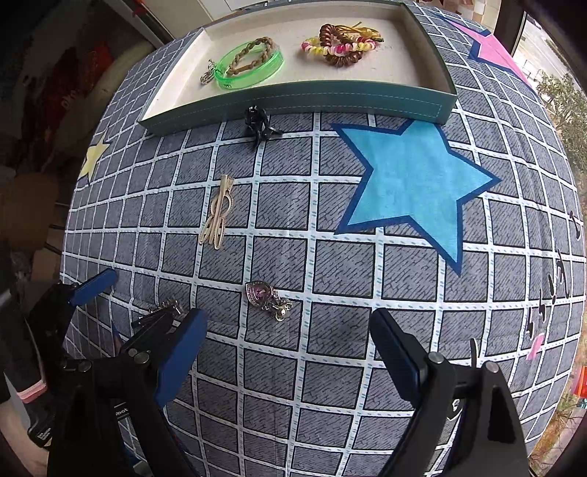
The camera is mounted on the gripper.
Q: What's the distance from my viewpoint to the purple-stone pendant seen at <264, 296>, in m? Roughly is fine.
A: 0.14 m
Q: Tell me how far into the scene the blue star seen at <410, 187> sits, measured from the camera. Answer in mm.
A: 130 mm
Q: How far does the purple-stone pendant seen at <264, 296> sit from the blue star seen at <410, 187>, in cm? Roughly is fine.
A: 12 cm
